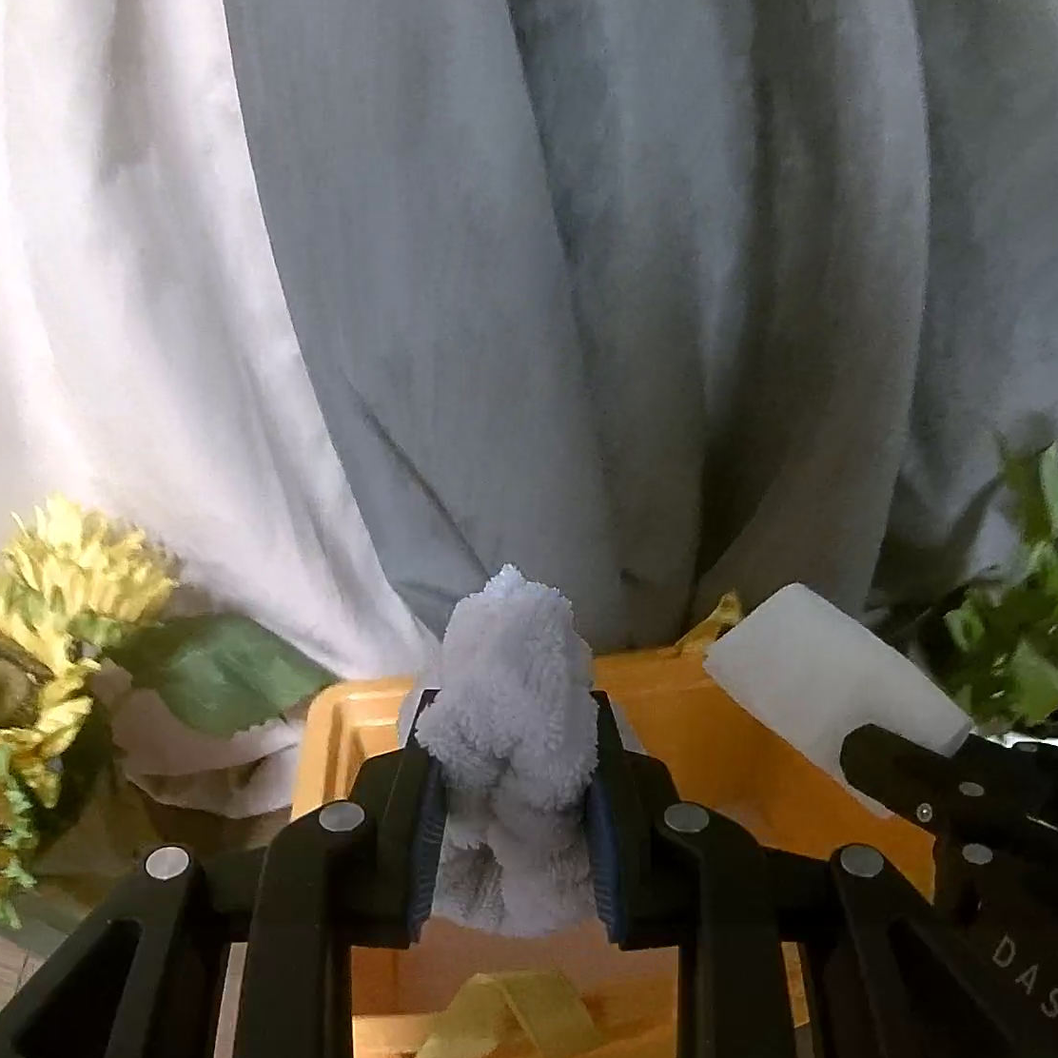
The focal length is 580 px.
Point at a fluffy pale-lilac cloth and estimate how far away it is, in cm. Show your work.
Pixel: (511, 714)
Edges: (425, 749), (596, 752)
Apparent size = √((596 - 425)² + (752 - 749)²) = 171 px
Real size ≈ 2.7 cm
Depth = focal length · real size / apparent size = 580 · 2.7 / 171 = 9.2 cm
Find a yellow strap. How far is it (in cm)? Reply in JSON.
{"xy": [548, 1012], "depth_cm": 13.0}
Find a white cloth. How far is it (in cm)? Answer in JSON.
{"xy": [825, 675], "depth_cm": 14.4}
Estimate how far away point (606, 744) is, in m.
0.091
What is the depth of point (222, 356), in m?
0.269
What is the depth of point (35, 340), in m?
0.204
